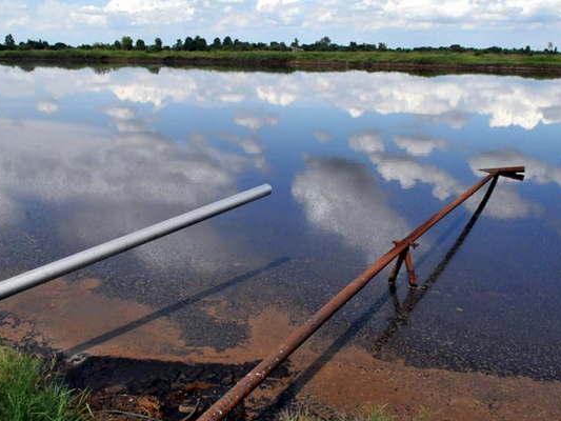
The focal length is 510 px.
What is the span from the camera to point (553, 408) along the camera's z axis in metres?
4.66

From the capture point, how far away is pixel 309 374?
504cm

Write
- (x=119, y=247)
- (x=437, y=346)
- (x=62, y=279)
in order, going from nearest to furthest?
1. (x=119, y=247)
2. (x=437, y=346)
3. (x=62, y=279)

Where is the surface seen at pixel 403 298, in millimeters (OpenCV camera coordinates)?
(1628, 1162, 6687)

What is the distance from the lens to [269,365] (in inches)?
156

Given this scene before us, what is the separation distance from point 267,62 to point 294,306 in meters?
66.5

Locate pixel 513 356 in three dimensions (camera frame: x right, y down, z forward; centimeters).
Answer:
(252, 158, 547)

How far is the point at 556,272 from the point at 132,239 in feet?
20.6

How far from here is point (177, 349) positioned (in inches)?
212

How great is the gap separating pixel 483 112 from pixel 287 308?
22.8 meters

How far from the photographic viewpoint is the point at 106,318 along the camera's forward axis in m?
5.97

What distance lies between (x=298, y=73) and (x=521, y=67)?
29991mm

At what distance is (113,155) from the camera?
14.6 metres

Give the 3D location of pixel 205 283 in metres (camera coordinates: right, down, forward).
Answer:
(-1.02, 1.00, 6.94)

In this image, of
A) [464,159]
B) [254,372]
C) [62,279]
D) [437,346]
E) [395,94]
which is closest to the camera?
[254,372]

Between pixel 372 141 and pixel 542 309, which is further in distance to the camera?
pixel 372 141

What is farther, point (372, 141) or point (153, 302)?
point (372, 141)

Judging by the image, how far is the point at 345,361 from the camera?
5.29 meters

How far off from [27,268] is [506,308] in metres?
6.54

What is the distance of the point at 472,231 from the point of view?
926 centimetres

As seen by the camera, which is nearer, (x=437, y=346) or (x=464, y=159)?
(x=437, y=346)

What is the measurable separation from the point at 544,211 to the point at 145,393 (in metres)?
9.19

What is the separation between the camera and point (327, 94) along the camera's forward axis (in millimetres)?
32297
